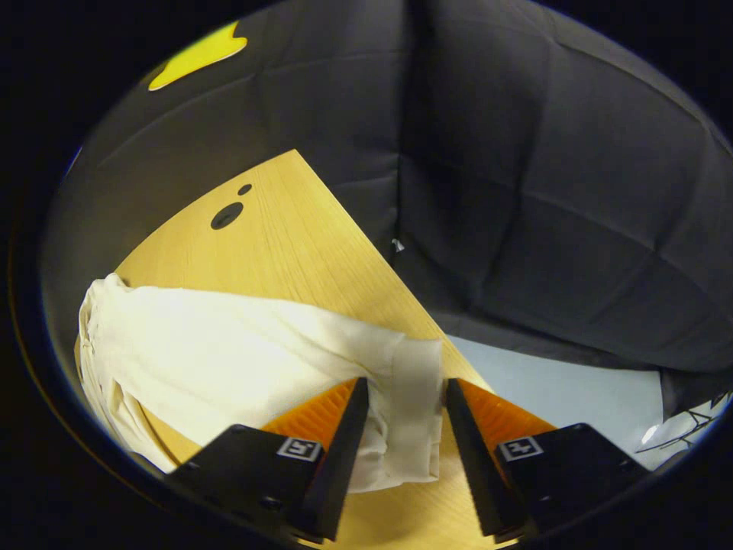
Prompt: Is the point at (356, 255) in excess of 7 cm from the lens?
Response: yes

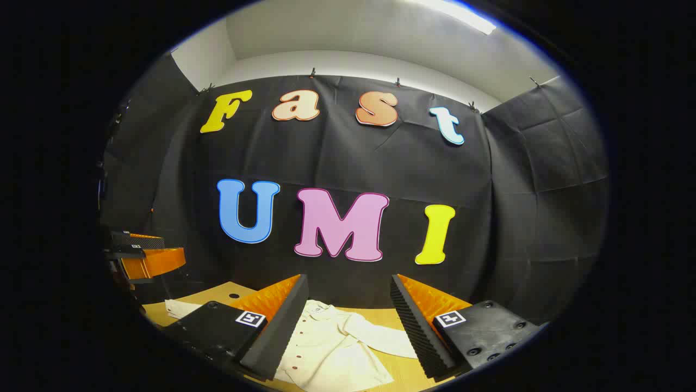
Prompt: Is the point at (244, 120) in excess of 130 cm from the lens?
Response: no

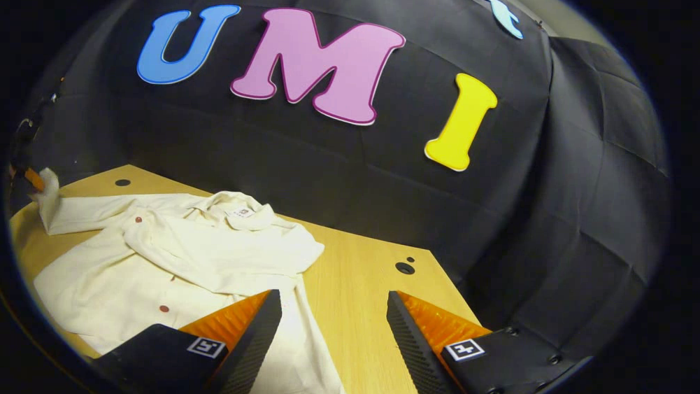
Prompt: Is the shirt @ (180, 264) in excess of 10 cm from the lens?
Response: yes

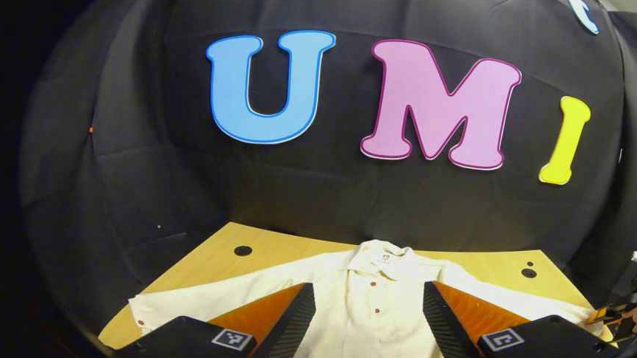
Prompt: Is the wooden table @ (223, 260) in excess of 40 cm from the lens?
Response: yes

